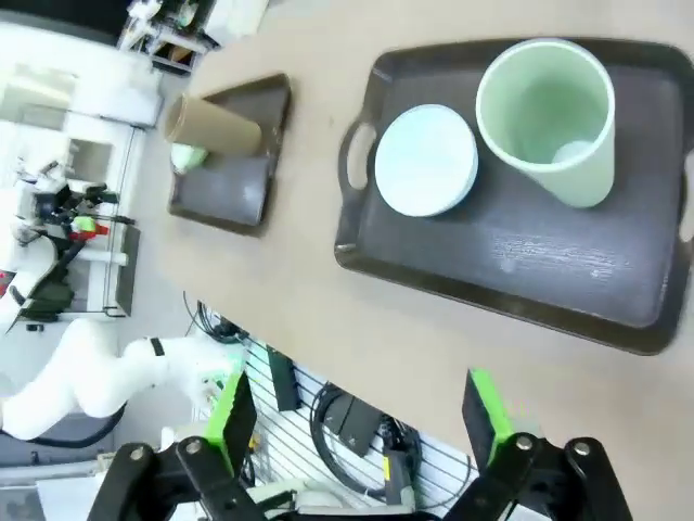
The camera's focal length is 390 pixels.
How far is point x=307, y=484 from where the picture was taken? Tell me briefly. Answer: 73.9 cm, roughly.
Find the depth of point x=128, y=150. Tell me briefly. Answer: Around 355.8 cm.
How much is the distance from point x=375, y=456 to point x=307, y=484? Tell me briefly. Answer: Somewhere around 21.3 cm.
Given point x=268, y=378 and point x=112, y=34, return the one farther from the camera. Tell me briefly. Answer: point x=112, y=34
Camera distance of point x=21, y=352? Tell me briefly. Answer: Estimated at 292.5 cm.
